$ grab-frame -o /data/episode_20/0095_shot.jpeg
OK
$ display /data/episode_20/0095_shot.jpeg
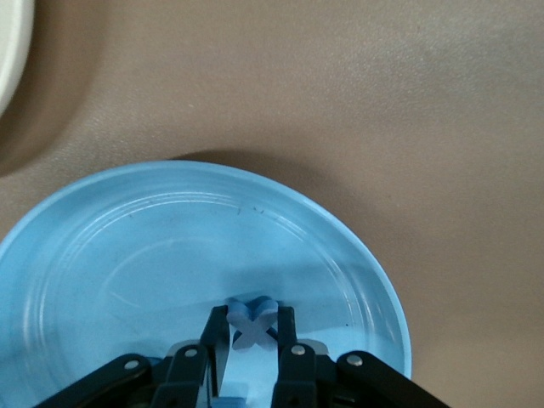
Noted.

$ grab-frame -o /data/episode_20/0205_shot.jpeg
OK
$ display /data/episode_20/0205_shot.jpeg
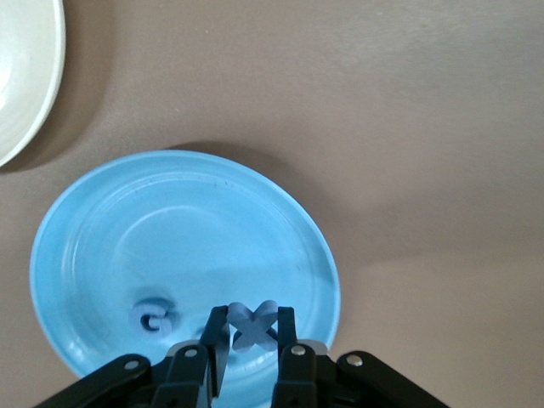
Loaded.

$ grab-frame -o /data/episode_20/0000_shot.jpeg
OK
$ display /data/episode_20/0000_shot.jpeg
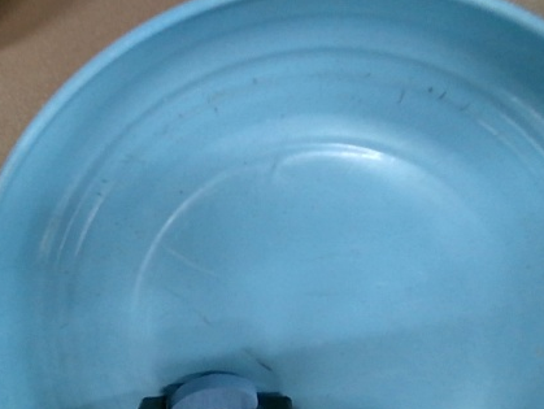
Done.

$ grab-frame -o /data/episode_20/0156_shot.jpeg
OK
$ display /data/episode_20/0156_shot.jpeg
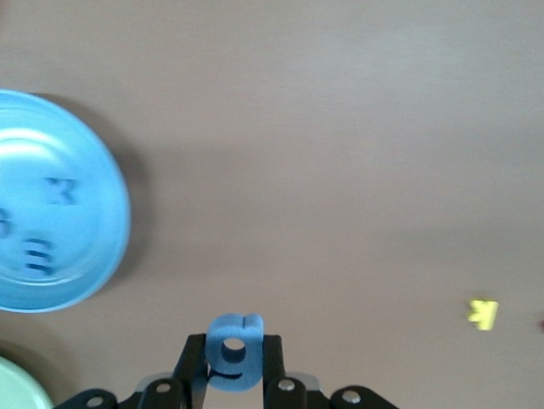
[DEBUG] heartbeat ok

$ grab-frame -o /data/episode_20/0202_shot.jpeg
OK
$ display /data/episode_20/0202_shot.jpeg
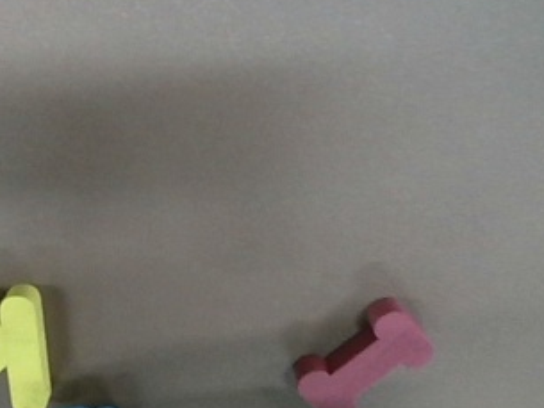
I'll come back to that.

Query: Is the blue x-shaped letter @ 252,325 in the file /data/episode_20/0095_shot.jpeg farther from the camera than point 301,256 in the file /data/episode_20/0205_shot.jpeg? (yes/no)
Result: no
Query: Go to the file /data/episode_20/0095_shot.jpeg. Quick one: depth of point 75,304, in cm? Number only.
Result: 16.5
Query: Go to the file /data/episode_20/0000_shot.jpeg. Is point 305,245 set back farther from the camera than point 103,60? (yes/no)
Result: yes
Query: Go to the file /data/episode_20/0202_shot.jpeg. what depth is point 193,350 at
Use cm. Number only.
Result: 17.2
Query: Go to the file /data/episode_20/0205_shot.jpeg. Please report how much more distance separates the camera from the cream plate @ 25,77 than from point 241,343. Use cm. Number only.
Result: 4.3
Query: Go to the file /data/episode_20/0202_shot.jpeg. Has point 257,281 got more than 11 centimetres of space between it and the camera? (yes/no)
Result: yes
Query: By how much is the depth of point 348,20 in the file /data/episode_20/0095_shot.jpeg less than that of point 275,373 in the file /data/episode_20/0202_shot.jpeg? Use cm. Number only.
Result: 4.2
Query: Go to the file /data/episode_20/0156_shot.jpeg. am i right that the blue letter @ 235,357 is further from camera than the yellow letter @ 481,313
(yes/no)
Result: no
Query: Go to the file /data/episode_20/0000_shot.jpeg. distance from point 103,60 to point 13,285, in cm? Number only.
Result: 6.7
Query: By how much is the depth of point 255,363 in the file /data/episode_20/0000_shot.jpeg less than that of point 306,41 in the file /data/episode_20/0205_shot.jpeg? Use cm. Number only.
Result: 3.4
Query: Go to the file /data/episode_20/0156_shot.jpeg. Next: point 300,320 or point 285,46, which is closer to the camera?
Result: point 285,46
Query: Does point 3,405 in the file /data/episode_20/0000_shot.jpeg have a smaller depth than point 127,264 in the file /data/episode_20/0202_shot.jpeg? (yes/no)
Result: yes
